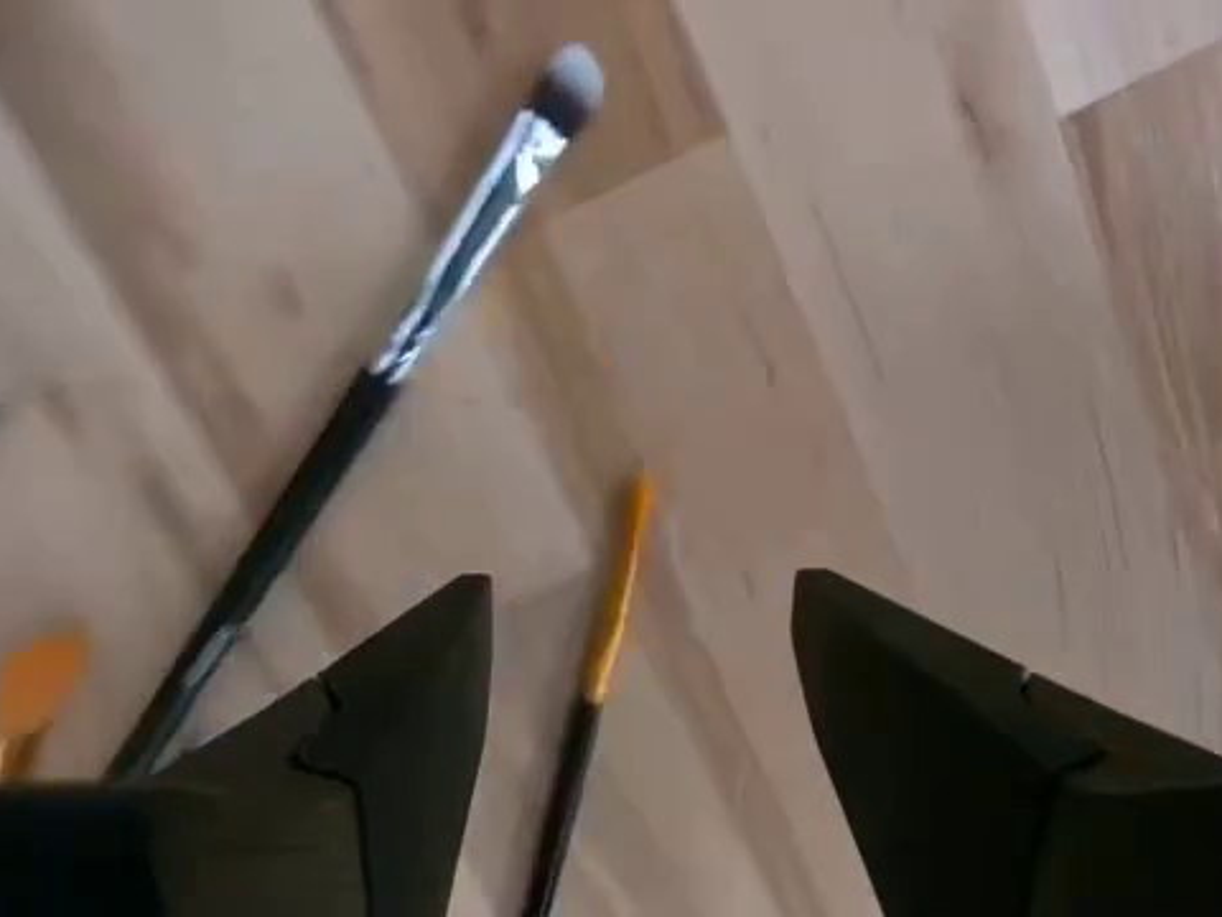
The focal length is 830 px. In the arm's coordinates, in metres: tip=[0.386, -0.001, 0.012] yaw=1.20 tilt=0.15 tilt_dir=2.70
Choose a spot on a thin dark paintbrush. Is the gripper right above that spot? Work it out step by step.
Thin dark paintbrush: pixel (617, 610)
Where the gripper would land: (644, 546)
Gap right in the image: about -0.005 m
Gap up in the image: about -0.010 m
Image right, in the arm's axes = (cos(yaw), sin(yaw)) = (cos(1.20), sin(1.20)) = (0.362, 0.932)
Image up, in the arm's axes = (-sin(yaw), cos(yaw)) = (-0.932, 0.362)
Move = gap right * image right + gap up * image up = -0.005 * (0.362, 0.932) + (-0.010) * (-0.932, 0.362) = (0.008, -0.008) m
Goal = tip + move = (0.386, -0.001) + (0.008, -0.008) = (0.394, -0.009) m
Length of the move = sqrt(0.008^2 + (-0.008)^2) = 0.011 m
Lined up (within 0.02 m)? 0.011 < 0.02, so yes
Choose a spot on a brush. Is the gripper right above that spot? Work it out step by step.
Brush: pixel (566, 100)
Where the gripper would land: (644, 546)
Gap right in the image: about -0.013 m
Gap up in the image: about 0.066 m
Image right, in the arm's axes = (cos(yaw), sin(yaw)) = (cos(1.20), sin(1.20)) = (0.362, 0.932)
Image up, in the arm's axes = (-sin(yaw), cos(yaw)) = (-0.932, 0.362)
Move = gap right * image right + gap up * image up = -0.013 * (0.362, 0.932) + 0.066 * (-0.932, 0.362) = (-0.066, 0.012) m
Goal = tip + move = (0.386, -0.001) + (-0.066, 0.012) = (0.320, 0.011) m
Length of the move = sqrt((-0.066)^2 + 0.012^2) = 0.067 m
Lined up (within 0.02 m)? 0.067 >= 0.02, so no
